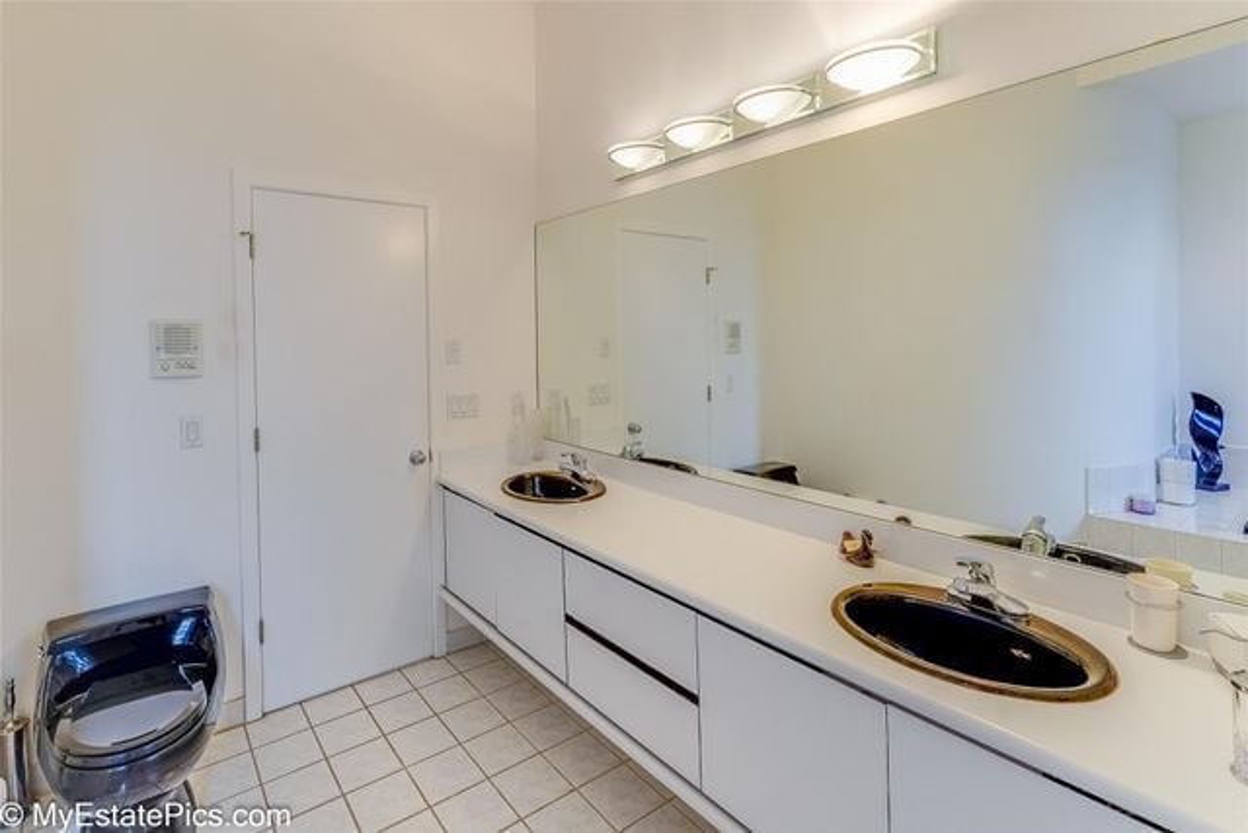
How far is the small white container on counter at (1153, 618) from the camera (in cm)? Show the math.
Opposite edges: (1153, 573), (1153, 652)
Physical span: about 15.0 cm
Span in pixels = 652 - 573 = 79 px
Focal length: about 590 px
Distance = focal length * physical span / span in pixels = 590 * 15.0 / 79 = 112.0 cm
